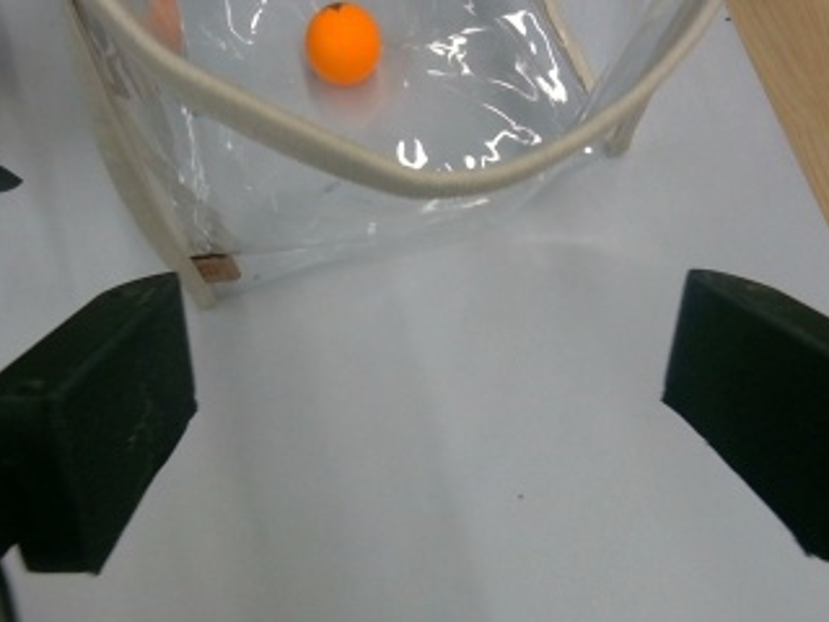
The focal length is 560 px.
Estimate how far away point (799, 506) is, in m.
0.076
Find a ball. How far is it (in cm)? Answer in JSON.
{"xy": [343, 42], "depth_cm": 28.8}
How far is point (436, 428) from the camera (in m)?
0.291
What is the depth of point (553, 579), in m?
0.277
